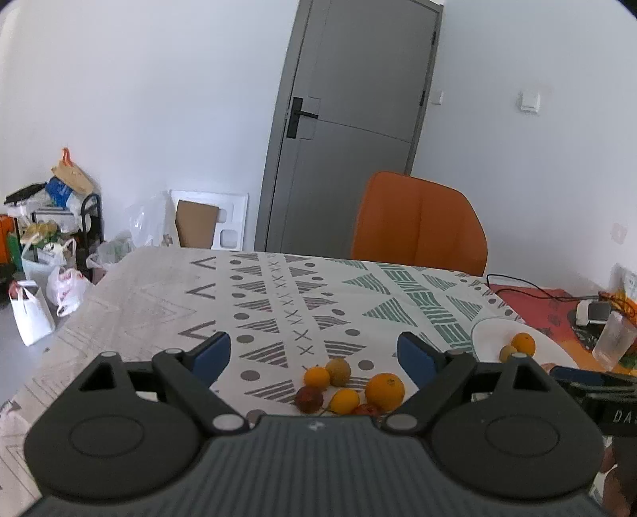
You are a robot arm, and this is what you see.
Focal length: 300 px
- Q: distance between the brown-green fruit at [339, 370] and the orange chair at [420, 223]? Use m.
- Between the brown-green fruit at [339, 370] and the orange chair at [420, 223], the distance is 0.69 metres.
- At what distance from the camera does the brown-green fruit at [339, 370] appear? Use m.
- The distance from the camera to the brown-green fruit at [339, 370] is 0.27 metres.
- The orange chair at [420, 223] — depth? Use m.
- In camera coordinates, the orange chair at [420, 223] has a depth of 0.85 metres.
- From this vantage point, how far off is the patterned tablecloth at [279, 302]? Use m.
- From the viewpoint of this photo, the patterned tablecloth at [279, 302] is 0.39 metres away.
